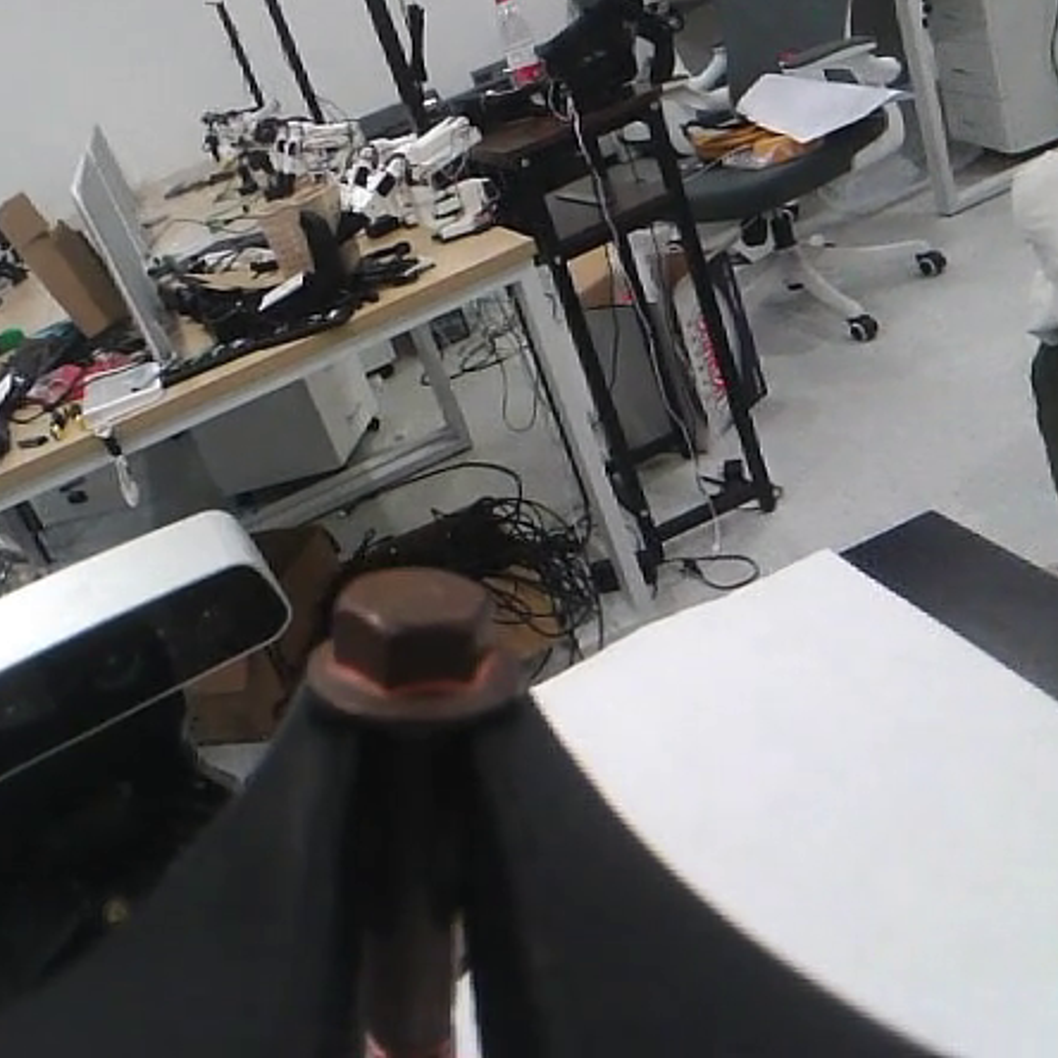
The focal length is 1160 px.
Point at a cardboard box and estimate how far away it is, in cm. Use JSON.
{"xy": [60, 258], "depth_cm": 210.0}
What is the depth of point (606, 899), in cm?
7.7
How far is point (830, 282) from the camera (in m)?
3.124
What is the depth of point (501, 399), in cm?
326.2
